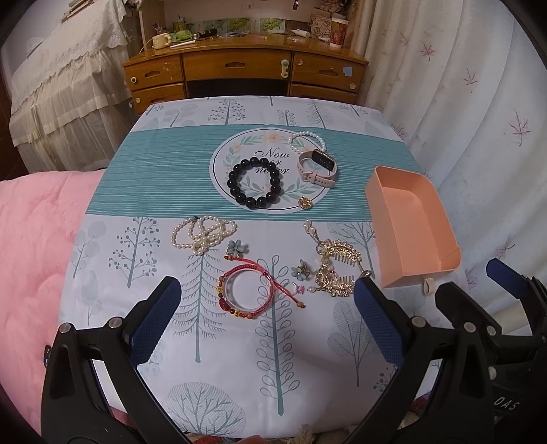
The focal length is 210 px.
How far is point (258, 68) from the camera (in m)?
0.766
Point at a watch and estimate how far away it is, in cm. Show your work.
Position in the image: (318, 156)
Edges: (297, 161), (336, 172)
Span in the image = √((336 − 297)² + (172 − 161)²) = 41 px
Real span ≈ 6.7 cm
Distance = focal length × real span / span in the image = 210 × 6.7 / 41 = 34.3 cm
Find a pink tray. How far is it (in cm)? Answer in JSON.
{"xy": [416, 244], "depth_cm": 26.6}
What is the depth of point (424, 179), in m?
0.288
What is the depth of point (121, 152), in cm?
35.2
